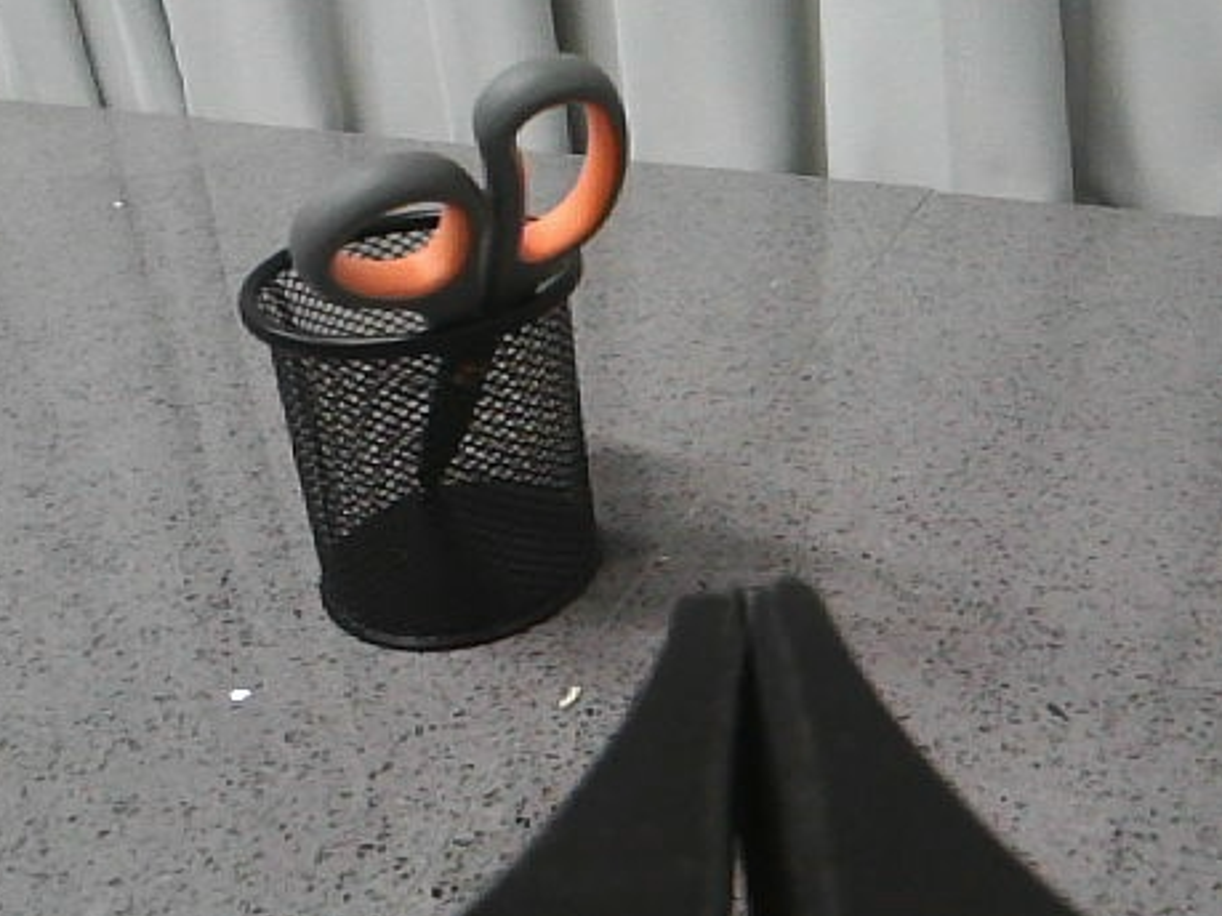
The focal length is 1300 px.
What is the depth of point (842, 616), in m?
0.365
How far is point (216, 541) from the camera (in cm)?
40.8
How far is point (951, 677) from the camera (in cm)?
34.1
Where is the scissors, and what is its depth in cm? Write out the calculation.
Location: (491, 254)
Opposite edges: (336, 303), (624, 117)
Apparent span = sqrt((624 - 336)^2 + (303 - 117)^2) = 343 px
Real span ≈ 7.7 cm
Depth = focal length * real span / apparent span = 1300 * 7.7 / 343 = 29.2 cm
